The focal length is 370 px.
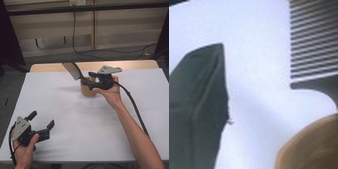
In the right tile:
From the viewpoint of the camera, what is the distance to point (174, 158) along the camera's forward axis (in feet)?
0.253

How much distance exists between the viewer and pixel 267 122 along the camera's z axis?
10.59 inches

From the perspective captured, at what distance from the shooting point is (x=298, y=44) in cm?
16.8

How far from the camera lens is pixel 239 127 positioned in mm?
269

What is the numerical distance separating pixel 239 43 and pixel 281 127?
13.0cm

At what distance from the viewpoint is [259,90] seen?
30.0 cm

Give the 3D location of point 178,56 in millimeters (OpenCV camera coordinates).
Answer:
(-71, -27, 357)

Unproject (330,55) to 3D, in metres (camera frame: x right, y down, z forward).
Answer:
(0.033, -0.012, 0.152)

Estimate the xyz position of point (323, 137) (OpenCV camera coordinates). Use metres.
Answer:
(0.029, 0.022, 0.153)

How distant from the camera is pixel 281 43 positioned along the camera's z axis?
0.356m

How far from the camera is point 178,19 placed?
0.424 metres

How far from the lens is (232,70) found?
0.329m

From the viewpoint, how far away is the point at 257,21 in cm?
39.9
